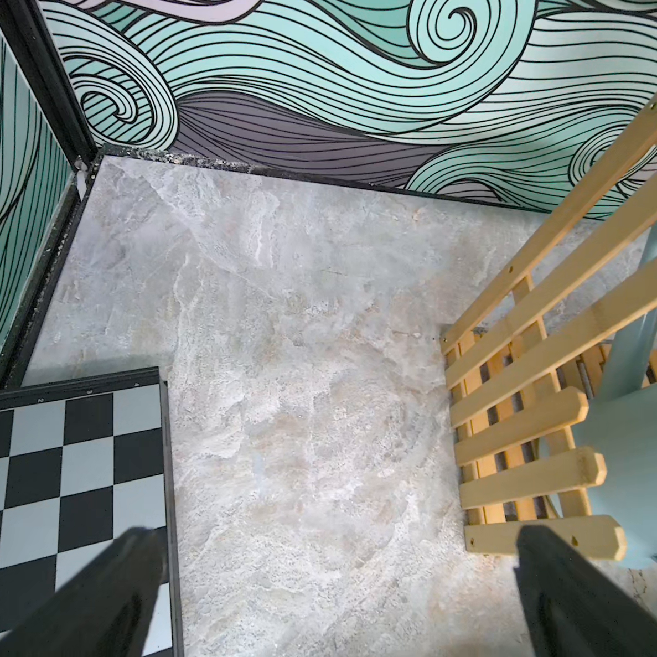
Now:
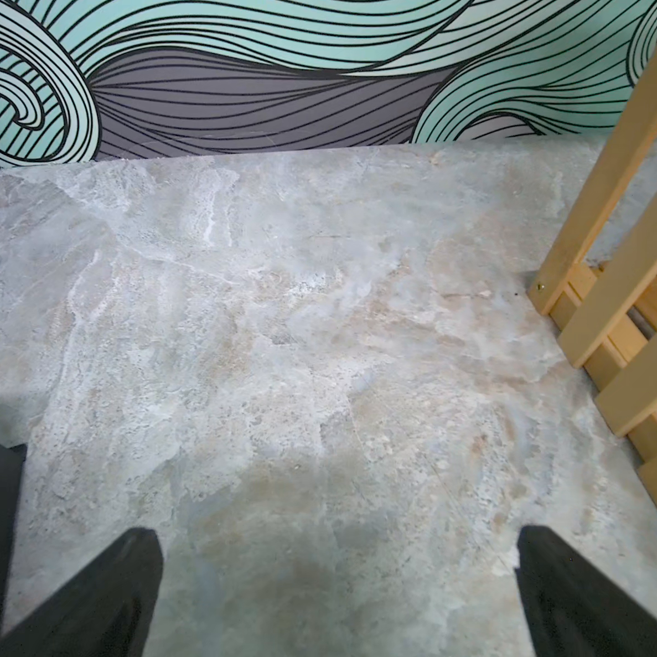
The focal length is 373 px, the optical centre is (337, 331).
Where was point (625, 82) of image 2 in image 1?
[565, 179]
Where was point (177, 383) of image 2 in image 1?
[242, 360]
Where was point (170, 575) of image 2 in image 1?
[241, 454]
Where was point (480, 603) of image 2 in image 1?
[369, 485]
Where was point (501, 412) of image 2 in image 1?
[403, 406]
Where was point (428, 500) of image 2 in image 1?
[357, 442]
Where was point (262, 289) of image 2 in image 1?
[290, 306]
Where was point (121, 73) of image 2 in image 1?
[202, 101]
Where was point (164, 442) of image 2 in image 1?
[236, 392]
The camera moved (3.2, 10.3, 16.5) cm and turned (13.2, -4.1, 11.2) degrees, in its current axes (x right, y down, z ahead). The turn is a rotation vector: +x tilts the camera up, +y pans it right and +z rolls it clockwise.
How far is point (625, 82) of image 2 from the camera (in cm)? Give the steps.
Same point in image 1: (565, 179)
Lens distortion: small, but non-square pixels can throw off triangulation
Depth ≈ 39.9 cm
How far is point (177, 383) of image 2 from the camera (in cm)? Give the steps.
Same point in image 1: (242, 360)
Lens distortion: small
Without the rotation = (242, 360) rotated by (-13.2, 4.1, -11.2) degrees = (282, 464)
Parallax in x = 282 − 177 = 105 px
Pixels from centre = 282 − 337 = -55 px
Depth = (focal length × move right − pixels from centre × move ahead) ÷ parallax = (373 × 3.2 − (-55) × 16.5) ÷ 105 = (1193.6 − (-907.5)) ÷ 105 = 2101.1 ÷ 105 = 20.0 cm
